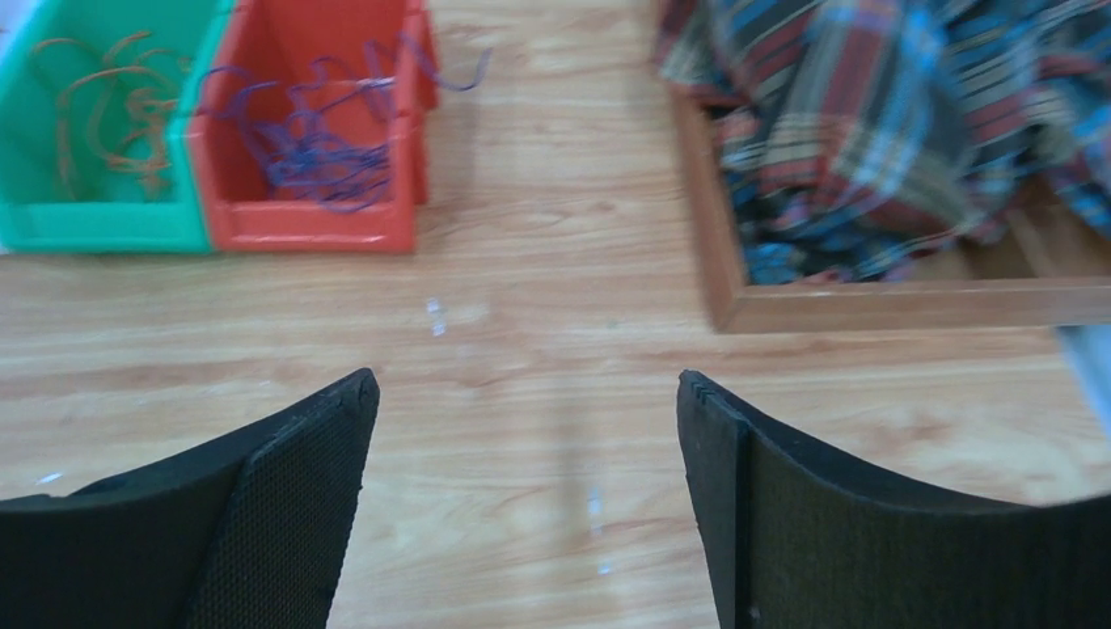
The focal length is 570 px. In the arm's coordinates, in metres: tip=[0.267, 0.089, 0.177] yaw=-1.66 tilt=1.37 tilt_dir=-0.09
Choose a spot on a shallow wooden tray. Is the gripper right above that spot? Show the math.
Shallow wooden tray: pixel (852, 307)
Where the gripper would land: (538, 503)
Error right in the image ≈ 0.174 m
Error up in the image ≈ 0.100 m
Image right, in the arm's axes = (cos(yaw), sin(yaw)) = (cos(-1.66), sin(-1.66)) = (-0.089, -0.996)
Image up, in the arm's axes = (-sin(yaw), cos(yaw)) = (0.996, -0.089)
Move = error right × image right + error up × image up = 0.174 × (-0.089, -0.996) + 0.100 × (0.996, -0.089) = (0.084, -0.182) m
Target = tip + move = (0.267, 0.089) + (0.084, -0.182) = (0.351, -0.093) m
Distance to move = √(0.084² + (-0.182)²) = 0.200 m
Lined up (within 0.02 m)? 0.200 ≥ 0.02, so no
